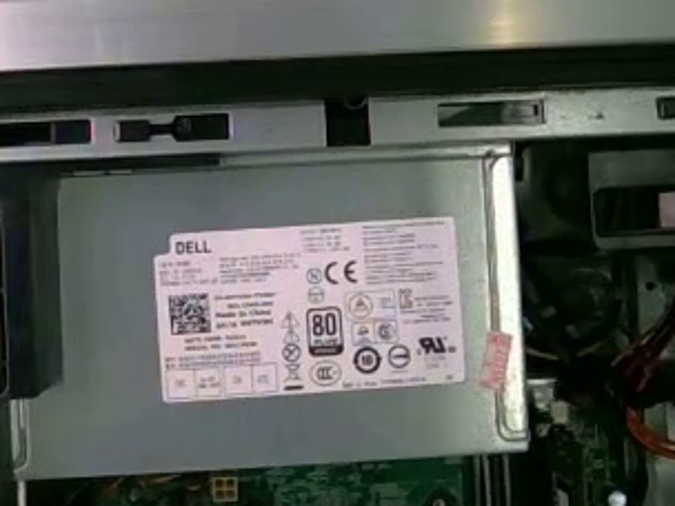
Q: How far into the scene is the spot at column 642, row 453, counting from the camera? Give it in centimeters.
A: About 38 cm
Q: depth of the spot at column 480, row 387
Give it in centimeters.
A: About 23 cm
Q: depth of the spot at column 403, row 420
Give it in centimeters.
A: About 23 cm
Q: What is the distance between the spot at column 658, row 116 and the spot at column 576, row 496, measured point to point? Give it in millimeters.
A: About 180 mm
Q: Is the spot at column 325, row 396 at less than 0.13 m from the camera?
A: No
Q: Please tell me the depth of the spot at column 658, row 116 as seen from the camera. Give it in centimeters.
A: About 23 cm
